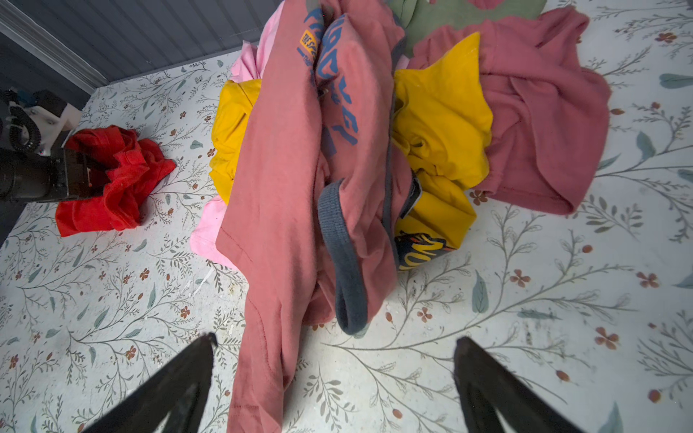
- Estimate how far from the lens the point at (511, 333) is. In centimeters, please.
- 20.1 cm
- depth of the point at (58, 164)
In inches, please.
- 13.2 in
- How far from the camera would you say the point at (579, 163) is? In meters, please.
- 0.216 m
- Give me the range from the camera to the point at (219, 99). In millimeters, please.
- 353 mm
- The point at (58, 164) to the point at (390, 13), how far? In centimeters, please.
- 48.6 cm
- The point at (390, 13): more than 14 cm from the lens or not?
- yes
